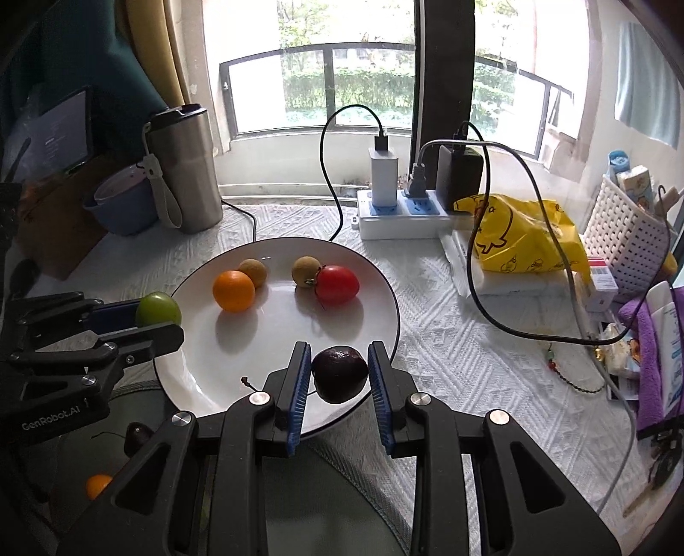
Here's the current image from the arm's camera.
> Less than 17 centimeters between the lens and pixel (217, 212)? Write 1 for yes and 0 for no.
0
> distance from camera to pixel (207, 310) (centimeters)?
20.1
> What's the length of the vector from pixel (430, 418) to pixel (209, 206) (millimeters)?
329
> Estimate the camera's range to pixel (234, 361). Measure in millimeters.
170
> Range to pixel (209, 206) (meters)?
0.298
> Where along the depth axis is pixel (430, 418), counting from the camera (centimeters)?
6.7
